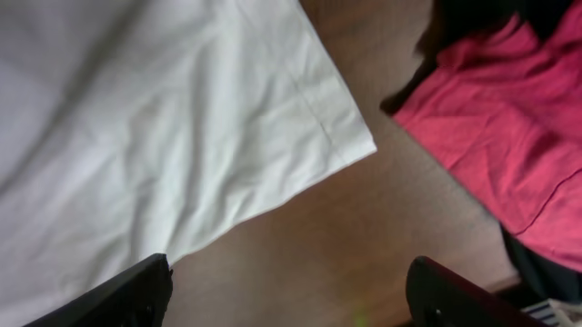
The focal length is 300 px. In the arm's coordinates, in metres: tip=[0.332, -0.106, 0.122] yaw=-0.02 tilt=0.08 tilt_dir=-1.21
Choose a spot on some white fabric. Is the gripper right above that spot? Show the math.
White fabric: at (180, 114)
Going straight down, the gripper lands at: (284, 125)
Offset right in the image ≈ -0.071 m
Offset up in the image ≈ 0.009 m
Image right, in the arm's axes = (cos(yaw), sin(yaw)) = (cos(-0.02), sin(-0.02)) = (1.000, -0.020)
Image up, in the arm's axes = (-sin(yaw), cos(yaw)) = (0.020, 1.000)
Move = offset right · image right + offset up · image up = -0.071 · (1.000, -0.020) + 0.009 · (0.020, 1.000) = (-0.071, 0.010) m
Target = tip + move = (0.332, -0.106) + (-0.071, 0.010) = (0.261, -0.096) m
Length of the move = √((-0.071)² + 0.010²) = 0.072 m
Lined up (within 0.02 m)? 0.072 ≥ 0.02, so no
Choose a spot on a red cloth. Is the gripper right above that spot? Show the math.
Red cloth: at (492, 113)
Going straight down, the gripper lands at: (284, 125)
Offset right in the image ≈ 0.136 m
Offset up in the image ≈ 0.014 m
Image right, in the arm's axes = (cos(yaw), sin(yaw)) = (cos(-0.02), sin(-0.02)) = (1.000, -0.020)
Image up, in the arm's axes = (-sin(yaw), cos(yaw)) = (0.020, 1.000)
Move = offset right · image right + offset up · image up = 0.136 · (1.000, -0.020) + 0.014 · (0.020, 1.000) = (0.136, 0.011) m
Target = tip + move = (0.332, -0.106) + (0.136, 0.011) = (0.468, -0.095) m
Length of the move = √(0.136² + 0.011²) = 0.136 m
Lined up (within 0.02 m)? 0.136 ≥ 0.02, so no
